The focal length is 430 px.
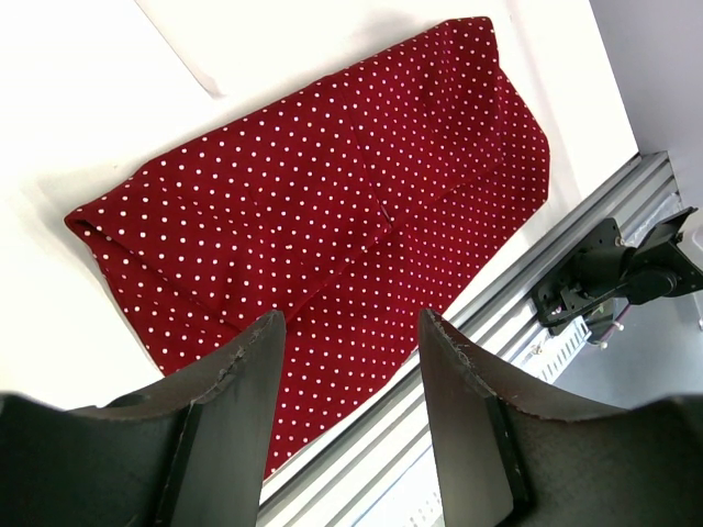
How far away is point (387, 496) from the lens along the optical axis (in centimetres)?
40.3

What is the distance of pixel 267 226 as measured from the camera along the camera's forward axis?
0.34m

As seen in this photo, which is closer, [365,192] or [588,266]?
[365,192]

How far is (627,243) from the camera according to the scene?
2.017 feet

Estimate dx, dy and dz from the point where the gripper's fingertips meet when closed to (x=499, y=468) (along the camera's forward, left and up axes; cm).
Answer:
(-8.1, -2.5, -1.5)

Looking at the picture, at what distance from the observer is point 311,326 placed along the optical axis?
1.151ft

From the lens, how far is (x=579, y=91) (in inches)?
22.78

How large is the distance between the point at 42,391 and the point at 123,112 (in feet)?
0.63

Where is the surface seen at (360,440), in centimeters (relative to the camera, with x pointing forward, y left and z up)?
(39.2, -0.7, -16.4)

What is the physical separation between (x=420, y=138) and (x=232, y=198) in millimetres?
189

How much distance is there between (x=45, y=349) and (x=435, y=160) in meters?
0.35

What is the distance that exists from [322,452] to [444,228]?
24.7 cm

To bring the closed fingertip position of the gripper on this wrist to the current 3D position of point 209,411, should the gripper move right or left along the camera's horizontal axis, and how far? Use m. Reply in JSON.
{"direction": "left", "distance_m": 0.023}

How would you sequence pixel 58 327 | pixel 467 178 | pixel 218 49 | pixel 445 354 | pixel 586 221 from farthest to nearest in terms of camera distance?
pixel 586 221, pixel 467 178, pixel 218 49, pixel 58 327, pixel 445 354

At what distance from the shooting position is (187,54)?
12.51 inches

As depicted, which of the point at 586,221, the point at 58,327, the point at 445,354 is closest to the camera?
the point at 445,354

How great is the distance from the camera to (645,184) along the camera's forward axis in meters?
0.66

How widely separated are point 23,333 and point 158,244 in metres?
0.10

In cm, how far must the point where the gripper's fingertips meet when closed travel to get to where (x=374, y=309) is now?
23.4

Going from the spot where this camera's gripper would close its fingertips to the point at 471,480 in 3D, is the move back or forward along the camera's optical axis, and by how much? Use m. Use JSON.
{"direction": "back", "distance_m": 0.065}

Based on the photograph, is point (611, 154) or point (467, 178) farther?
point (611, 154)

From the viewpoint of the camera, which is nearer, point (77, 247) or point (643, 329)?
point (77, 247)

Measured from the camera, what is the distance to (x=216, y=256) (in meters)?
0.31

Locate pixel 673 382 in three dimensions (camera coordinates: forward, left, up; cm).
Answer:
(66.8, -50.9, -19.1)

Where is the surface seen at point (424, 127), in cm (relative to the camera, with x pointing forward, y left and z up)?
(41.2, -6.9, 13.0)

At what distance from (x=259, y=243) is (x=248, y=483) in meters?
0.25

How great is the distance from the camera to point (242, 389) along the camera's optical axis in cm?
9.4
